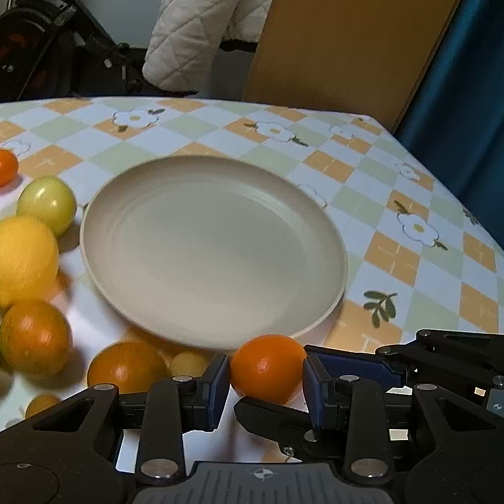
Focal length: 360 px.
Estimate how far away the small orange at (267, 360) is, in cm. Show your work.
Real size ≈ 2.9 cm
Edges: (259, 398), (274, 334)
Size in pixels = √((274 - 259)² + (398 - 334)²) = 66 px
Depth = focal length × real size / size in pixels = 360 × 2.9 / 66 = 15.8 cm
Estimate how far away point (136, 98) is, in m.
0.42
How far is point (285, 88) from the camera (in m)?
0.62
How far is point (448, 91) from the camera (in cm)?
52.8
